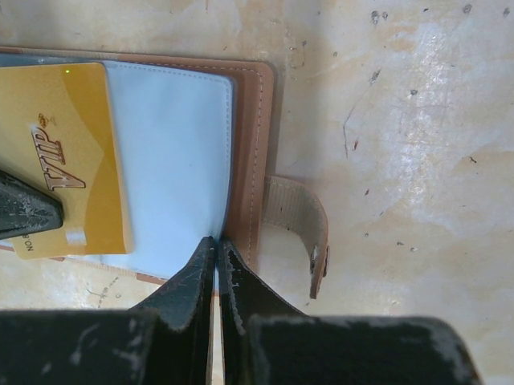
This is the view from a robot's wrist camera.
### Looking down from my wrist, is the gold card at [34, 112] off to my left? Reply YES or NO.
YES

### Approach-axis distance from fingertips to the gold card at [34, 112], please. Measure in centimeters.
About 3.1 centimeters

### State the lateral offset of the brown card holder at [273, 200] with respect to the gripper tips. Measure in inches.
0.9 inches to the right

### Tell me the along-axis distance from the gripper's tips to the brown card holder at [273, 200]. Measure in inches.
About 0.3 inches

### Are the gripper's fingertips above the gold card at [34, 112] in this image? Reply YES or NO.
NO

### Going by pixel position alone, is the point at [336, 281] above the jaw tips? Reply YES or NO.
NO

